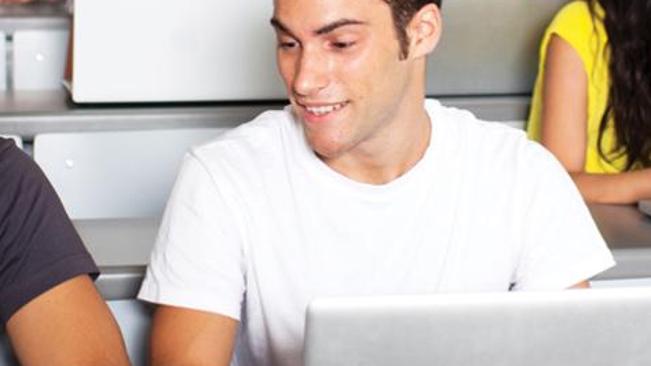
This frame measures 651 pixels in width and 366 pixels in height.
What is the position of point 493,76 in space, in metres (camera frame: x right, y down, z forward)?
(0.29, -0.18, 2.81)

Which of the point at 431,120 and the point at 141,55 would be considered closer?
the point at 431,120

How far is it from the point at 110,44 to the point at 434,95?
564mm

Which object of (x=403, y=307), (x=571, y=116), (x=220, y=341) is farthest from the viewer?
(x=571, y=116)

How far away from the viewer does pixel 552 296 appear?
112cm

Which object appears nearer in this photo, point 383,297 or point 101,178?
point 383,297

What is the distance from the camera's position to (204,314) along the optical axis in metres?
1.73

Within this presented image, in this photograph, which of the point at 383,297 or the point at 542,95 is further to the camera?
the point at 542,95

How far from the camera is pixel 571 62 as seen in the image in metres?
2.59

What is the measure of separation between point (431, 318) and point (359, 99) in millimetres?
670

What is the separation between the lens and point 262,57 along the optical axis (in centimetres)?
269

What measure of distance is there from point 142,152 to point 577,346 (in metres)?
1.68

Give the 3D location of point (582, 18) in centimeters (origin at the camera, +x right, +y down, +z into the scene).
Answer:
(42, -27, 263)

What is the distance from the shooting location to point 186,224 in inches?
69.2

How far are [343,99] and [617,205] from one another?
704 mm

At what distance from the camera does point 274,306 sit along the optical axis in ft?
5.88

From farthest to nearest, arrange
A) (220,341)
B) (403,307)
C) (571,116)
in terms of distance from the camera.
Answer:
1. (571,116)
2. (220,341)
3. (403,307)

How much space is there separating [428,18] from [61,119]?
1.00 meters

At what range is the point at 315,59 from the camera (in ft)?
5.74

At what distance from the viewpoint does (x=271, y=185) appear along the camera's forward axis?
1794 millimetres

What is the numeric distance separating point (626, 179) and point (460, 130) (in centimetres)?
56

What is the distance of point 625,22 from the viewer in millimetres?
2611

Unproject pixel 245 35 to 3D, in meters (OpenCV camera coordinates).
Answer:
(-0.13, -0.24, 2.66)
